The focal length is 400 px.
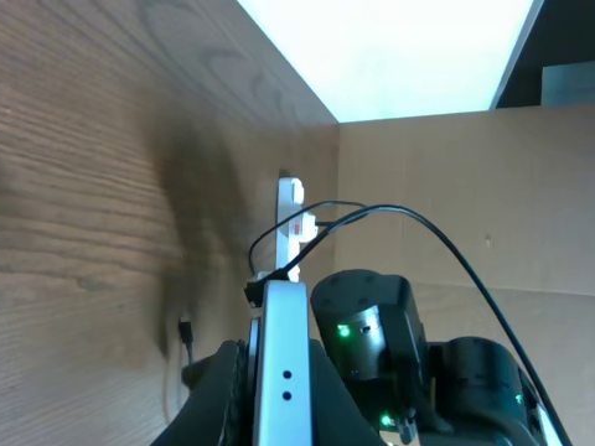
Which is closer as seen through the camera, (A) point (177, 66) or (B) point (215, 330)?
(A) point (177, 66)

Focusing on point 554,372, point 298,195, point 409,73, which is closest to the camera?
point 298,195

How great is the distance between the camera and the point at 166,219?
0.393 metres

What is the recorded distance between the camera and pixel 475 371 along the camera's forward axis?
0.966ft

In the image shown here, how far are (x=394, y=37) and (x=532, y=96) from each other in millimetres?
488

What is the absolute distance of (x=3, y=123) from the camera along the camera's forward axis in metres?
0.232

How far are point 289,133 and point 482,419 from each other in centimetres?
57.4

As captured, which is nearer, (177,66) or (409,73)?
(177,66)

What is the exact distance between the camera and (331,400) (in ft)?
0.223

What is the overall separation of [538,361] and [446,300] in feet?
0.729

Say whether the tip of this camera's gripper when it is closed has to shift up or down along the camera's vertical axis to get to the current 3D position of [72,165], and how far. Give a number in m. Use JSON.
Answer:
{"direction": "up", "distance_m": 0.076}

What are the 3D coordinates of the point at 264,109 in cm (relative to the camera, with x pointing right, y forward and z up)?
(-5.2, 62.4, 17.6)

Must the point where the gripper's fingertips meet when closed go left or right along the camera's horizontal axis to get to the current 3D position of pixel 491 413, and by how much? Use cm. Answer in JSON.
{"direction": "right", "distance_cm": 13.1}

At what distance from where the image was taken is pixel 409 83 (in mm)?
845

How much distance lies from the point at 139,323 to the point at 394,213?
802mm

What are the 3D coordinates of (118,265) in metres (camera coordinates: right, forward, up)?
(-0.153, 0.331, -0.037)

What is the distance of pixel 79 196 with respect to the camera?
11.43 inches

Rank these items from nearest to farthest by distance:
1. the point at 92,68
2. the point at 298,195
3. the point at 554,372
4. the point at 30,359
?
the point at 30,359
the point at 92,68
the point at 298,195
the point at 554,372

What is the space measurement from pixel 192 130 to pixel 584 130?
2.873 feet

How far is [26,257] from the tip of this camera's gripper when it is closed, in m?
0.229

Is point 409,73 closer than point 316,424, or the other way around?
point 316,424

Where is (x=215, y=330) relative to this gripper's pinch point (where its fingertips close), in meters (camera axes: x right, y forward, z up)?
(-0.094, 0.401, -0.100)

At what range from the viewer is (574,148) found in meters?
0.917

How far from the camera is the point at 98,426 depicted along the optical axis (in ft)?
1.029

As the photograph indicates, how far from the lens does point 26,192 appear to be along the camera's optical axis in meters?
0.248

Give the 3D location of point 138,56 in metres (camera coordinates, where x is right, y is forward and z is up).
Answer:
(-0.142, 0.346, 0.149)

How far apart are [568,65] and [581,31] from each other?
5.68 inches
